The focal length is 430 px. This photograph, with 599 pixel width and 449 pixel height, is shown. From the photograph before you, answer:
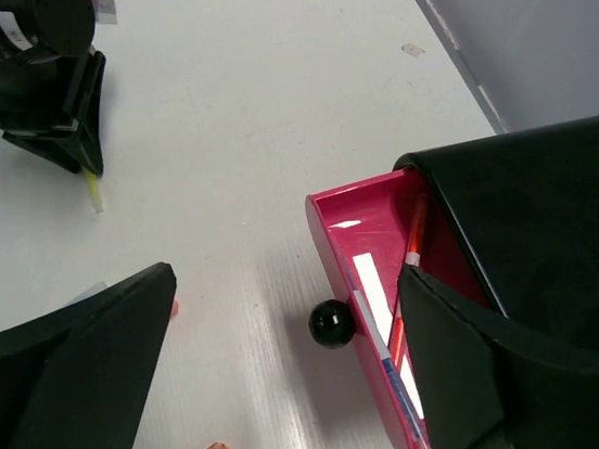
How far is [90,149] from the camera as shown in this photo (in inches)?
16.81

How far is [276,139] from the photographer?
1.679ft

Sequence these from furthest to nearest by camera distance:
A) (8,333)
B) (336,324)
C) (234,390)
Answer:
1. (234,390)
2. (336,324)
3. (8,333)

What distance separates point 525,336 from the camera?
8.6cm

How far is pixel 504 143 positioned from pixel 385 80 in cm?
30.8

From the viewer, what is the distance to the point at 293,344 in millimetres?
401

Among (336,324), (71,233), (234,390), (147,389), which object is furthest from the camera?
(71,233)

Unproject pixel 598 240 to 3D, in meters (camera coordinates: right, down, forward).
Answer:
(0.193, 0.010, 0.269)

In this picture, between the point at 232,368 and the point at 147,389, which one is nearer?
the point at 147,389

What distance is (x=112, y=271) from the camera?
415 mm

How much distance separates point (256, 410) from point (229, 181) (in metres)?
0.240

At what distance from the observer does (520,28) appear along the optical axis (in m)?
0.528

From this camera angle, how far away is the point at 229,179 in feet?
1.569

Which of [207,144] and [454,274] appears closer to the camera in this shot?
[454,274]

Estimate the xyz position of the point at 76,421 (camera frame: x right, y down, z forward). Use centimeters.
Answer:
(-4.7, 4.1, 8.8)

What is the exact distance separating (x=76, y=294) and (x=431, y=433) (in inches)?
14.87

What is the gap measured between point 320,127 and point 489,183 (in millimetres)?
281

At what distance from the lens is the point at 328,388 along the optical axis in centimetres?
38.5

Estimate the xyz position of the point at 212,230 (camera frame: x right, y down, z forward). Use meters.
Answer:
(-0.091, 0.006, 0.446)

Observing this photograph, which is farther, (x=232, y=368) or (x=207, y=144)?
(x=207, y=144)

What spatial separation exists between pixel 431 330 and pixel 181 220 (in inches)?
14.56

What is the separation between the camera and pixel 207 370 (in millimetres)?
381

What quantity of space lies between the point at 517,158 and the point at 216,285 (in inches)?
11.25
